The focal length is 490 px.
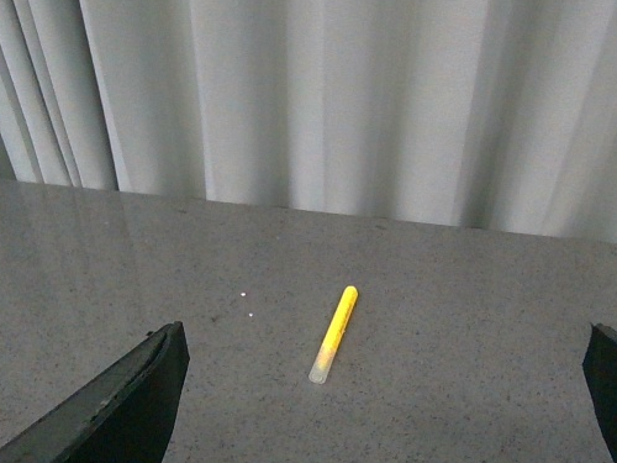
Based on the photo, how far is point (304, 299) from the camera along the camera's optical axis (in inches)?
21.31

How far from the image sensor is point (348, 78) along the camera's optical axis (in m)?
0.60

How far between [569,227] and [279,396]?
1.584 feet

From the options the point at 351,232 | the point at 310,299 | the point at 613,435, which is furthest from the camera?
the point at 351,232

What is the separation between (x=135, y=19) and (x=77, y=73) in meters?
0.12

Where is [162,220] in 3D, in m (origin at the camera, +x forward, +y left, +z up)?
(0.684, 0.199, 0.015)

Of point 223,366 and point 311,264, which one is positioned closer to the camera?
point 223,366

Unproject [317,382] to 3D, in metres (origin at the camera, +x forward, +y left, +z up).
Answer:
(0.439, -0.009, -0.135)

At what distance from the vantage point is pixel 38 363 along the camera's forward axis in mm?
458

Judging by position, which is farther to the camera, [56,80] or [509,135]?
[56,80]

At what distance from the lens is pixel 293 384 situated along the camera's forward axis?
0.44 meters

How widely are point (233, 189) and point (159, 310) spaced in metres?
0.25

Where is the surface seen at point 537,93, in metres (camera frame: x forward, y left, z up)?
(0.579, -0.276, 0.167)

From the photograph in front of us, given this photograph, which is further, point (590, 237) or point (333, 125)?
point (590, 237)

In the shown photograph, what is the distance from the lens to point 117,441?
0.07 meters

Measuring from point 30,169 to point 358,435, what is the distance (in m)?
0.66

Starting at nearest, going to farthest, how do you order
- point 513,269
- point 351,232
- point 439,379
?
point 439,379
point 513,269
point 351,232

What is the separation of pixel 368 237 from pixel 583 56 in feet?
1.08

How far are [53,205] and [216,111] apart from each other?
27.3cm

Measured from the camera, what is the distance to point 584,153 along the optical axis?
0.60 metres

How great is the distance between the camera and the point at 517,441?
385 mm

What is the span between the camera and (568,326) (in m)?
0.51

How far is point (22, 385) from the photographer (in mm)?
436
